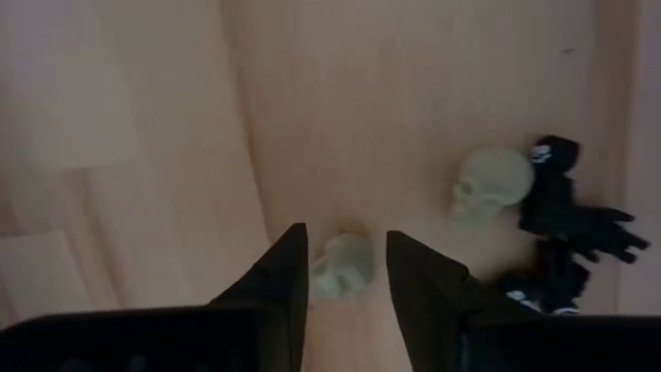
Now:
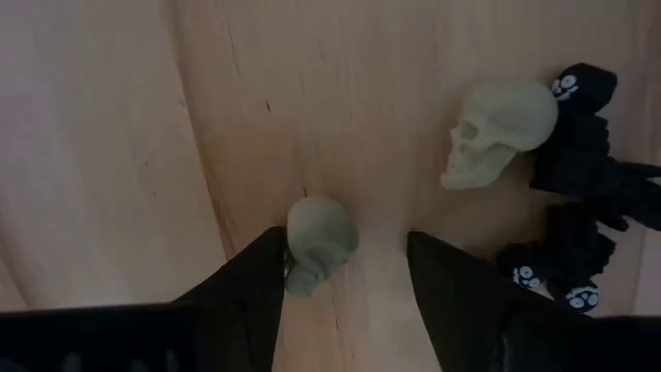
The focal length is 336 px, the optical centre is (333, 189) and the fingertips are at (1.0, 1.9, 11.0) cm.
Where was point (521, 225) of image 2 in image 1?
[514, 257]
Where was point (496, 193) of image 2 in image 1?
[492, 231]
